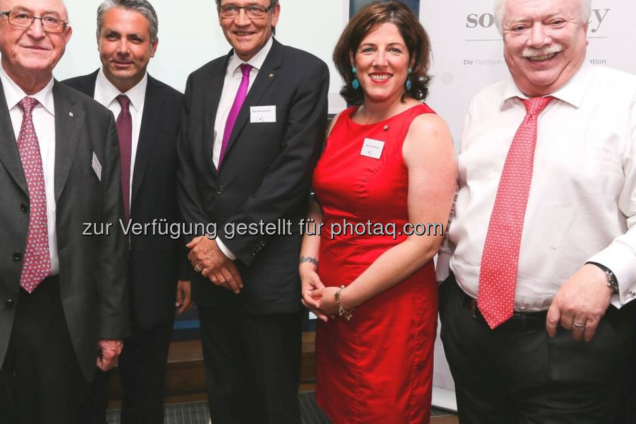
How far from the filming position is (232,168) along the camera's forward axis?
65.7 inches

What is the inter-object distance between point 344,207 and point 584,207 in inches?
25.2

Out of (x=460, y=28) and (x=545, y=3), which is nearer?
(x=545, y=3)

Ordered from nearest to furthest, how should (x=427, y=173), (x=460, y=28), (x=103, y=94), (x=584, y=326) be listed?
1. (x=584, y=326)
2. (x=427, y=173)
3. (x=103, y=94)
4. (x=460, y=28)

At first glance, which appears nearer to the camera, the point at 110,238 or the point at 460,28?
the point at 110,238

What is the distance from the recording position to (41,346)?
145cm

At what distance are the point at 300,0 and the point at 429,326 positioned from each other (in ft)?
5.82

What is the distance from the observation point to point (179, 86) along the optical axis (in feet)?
8.39

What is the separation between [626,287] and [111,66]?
5.41ft

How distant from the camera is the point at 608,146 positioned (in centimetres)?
127

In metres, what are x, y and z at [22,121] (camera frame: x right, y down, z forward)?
(-0.84, -0.26, 1.38)

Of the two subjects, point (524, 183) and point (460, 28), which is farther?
point (460, 28)

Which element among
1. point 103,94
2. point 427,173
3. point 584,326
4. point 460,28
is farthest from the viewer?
point 460,28

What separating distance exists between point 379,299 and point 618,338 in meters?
0.60

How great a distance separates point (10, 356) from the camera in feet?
4.66

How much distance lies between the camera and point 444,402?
113 inches

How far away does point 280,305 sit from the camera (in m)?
1.72

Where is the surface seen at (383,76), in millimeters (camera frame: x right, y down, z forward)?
(192, -407, 1535)

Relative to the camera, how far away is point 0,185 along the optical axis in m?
1.30

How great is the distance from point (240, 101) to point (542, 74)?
2.98ft

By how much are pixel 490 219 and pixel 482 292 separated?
0.62ft

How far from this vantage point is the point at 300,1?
259 centimetres

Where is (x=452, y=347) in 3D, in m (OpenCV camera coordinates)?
(0.37, 0.38, 1.52)
